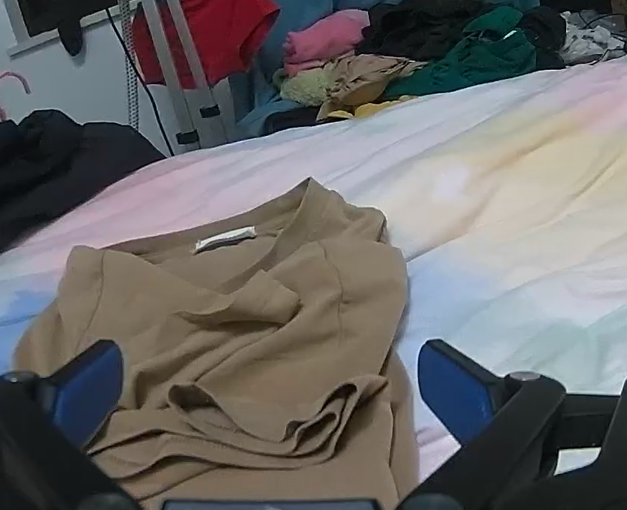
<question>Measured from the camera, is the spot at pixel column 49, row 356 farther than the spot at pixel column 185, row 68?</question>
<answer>No.</answer>
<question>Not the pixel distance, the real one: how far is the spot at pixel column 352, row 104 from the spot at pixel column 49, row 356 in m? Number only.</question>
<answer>1.051</answer>
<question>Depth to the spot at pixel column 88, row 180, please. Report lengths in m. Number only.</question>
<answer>0.680</answer>
